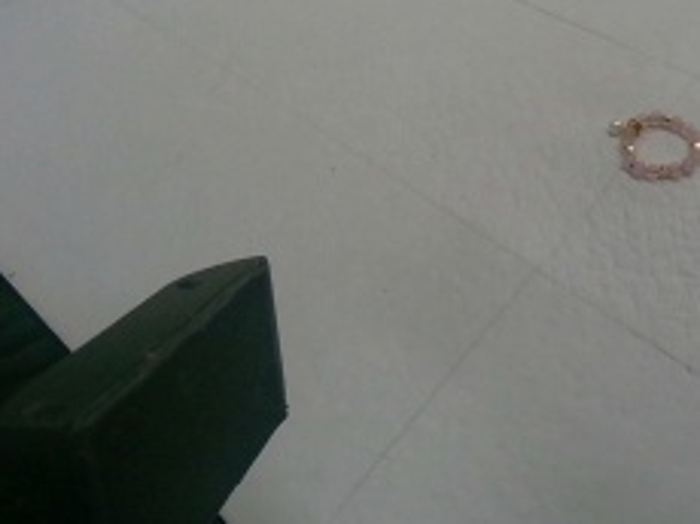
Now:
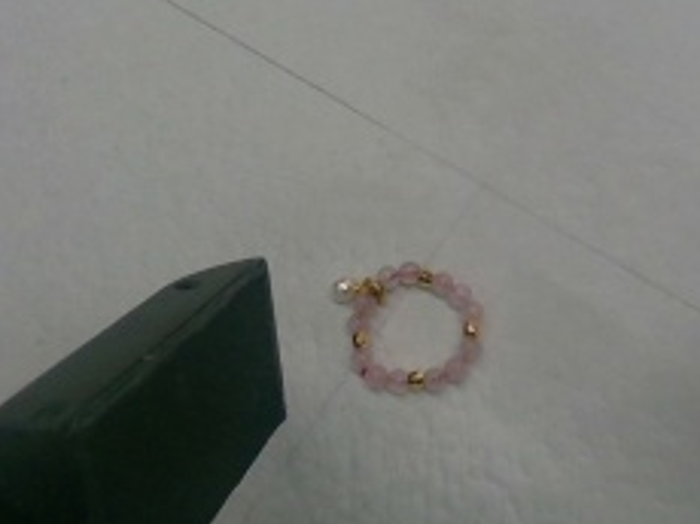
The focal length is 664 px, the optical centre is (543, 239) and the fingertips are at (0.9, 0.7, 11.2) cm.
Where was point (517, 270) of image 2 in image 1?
out of view
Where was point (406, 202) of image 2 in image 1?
[649, 84]
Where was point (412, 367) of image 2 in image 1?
[661, 163]
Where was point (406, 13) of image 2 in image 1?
out of view
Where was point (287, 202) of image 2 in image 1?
[575, 86]
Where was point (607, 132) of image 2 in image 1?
out of view
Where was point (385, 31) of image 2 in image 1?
[628, 1]
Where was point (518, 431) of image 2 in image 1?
out of view
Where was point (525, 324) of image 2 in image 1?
out of view
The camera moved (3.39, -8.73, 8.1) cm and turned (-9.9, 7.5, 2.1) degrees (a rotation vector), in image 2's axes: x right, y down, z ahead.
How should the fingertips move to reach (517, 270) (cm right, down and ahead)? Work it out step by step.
Same point in image 1: out of view, so can't triangulate
Depth by eye ≈ 13.8 cm
Right of the camera = (x - centre x) * depth / focal length = (517 - 543) * 13.8 / 664 = -0.5 cm
Down from the camera = (y - centre y) * depth / focal length = (270 - 239) * 13.8 / 664 = 0.6 cm
Offset = (right, down, depth) - fingertips = (-0.5, 0.6, 13.8) - (0.9, 0.7, 11.2) = (-1.4, -0.1, 2.6) cm
Would closing now pinch that exact spot? no
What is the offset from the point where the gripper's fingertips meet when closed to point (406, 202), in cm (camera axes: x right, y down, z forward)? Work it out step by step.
Same point in image 1: (649, 84)
Lens distortion: small
Corrected for the turn = (649, 84) rotated by (9.9, -7.5, -2.1) degrees = (556, -43)
Disparity in y = -43 - 202 = -245 px
Pixels from centre = -43 - 239 = -282 px
Depth = (focal length * move down - pixels from centre * move ahead) / disparity = (664 * (-8.73) - (-282) * 8.1) / (-245) = (-5796.72 - (-2284.2)) / (-245) = -3512.52 / (-245) = 14.3 cm
Right of the camera = (x - centre x) * depth / focal length = (406 - 543) * 14.3 / 664 = -3.0 cm
Down from the camera = (y - centre y) * depth / focal length = (202 - 239) * 14.3 / 664 = -0.8 cm
Offset = (right, down, depth) - fingertips = (-3.0, -0.8, 14.3) - (0.9, 0.7, 11.2) = (-3.9, -1.5, 3.1) cm
Would closing now pinch that exact spot? no
